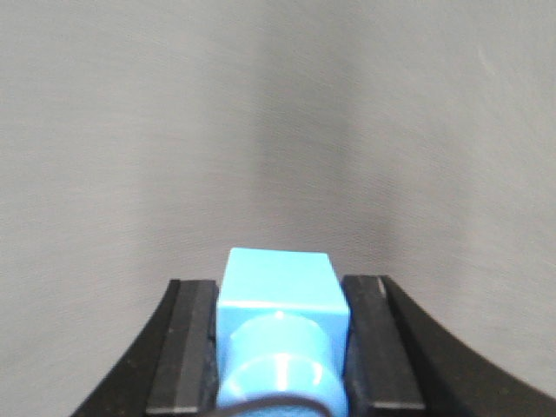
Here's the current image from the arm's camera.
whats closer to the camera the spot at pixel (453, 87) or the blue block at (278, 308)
the blue block at (278, 308)

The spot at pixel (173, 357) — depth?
8.3 cm

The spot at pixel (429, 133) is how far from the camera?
24.3 cm

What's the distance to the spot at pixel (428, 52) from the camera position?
24.7 cm

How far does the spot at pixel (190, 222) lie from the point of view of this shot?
24.1 cm

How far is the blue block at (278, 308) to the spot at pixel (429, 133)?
18.4 cm

